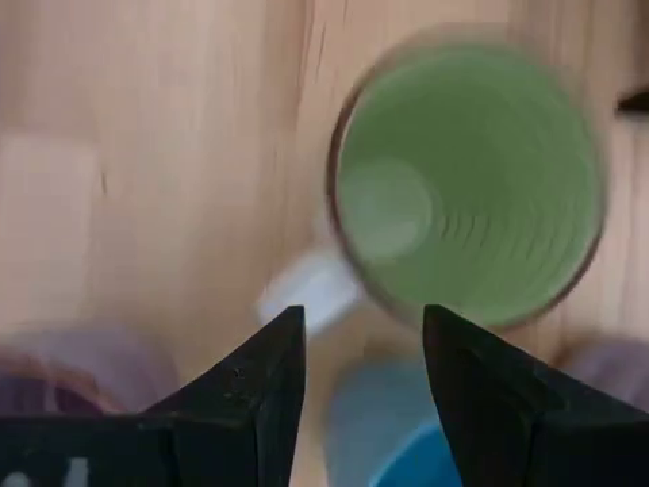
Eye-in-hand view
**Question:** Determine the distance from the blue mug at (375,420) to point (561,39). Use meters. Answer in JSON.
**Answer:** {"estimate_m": 0.235}

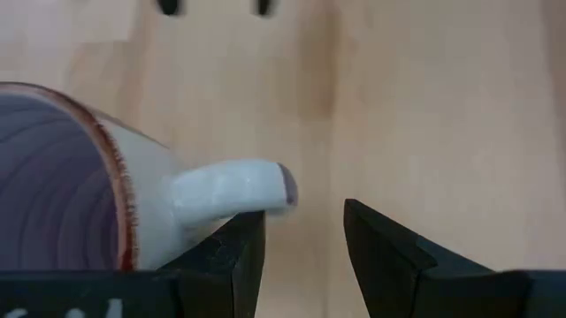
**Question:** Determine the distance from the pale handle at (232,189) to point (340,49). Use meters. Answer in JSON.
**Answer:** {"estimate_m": 0.131}

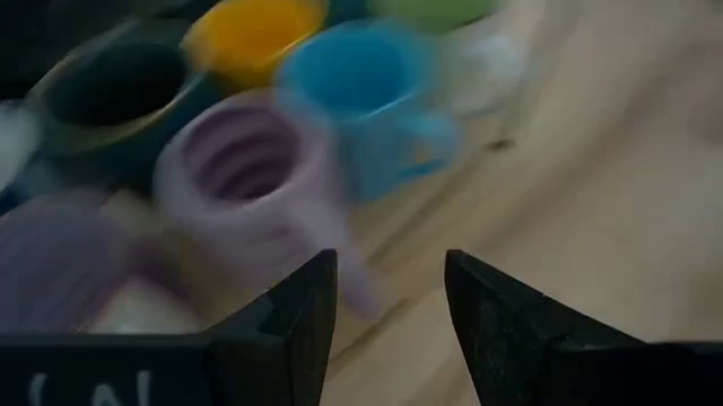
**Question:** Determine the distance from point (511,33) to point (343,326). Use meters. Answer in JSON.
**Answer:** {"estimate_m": 0.404}

